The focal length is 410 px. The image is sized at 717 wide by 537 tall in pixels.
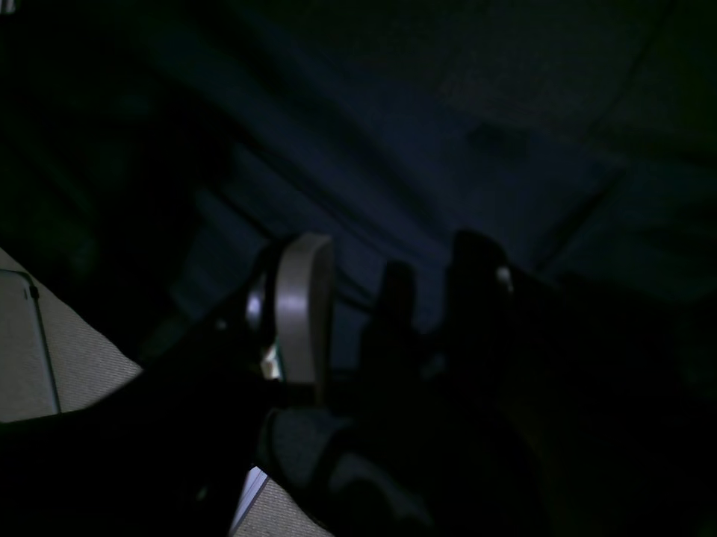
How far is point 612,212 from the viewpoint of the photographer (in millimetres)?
254

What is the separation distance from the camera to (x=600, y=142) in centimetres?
26.3

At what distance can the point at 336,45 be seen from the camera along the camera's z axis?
11.43 inches

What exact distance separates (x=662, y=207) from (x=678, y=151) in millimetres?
43

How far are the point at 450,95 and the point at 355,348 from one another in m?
0.18

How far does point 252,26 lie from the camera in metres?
0.30

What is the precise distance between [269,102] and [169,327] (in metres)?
0.16

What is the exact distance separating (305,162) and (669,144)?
24.6 centimetres

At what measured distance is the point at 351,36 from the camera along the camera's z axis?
0.29 m

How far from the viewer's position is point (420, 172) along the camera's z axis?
26.7 centimetres

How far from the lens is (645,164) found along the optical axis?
0.26m

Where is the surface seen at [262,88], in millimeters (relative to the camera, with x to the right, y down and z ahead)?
(-66, -125, 289)

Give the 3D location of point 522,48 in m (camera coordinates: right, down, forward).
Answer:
(0.116, -0.156, 0.280)

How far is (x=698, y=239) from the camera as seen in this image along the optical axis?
0.808 ft

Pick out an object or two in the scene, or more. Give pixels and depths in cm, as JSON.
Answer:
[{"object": "fabric", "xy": [431, 150], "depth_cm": 27.0}]
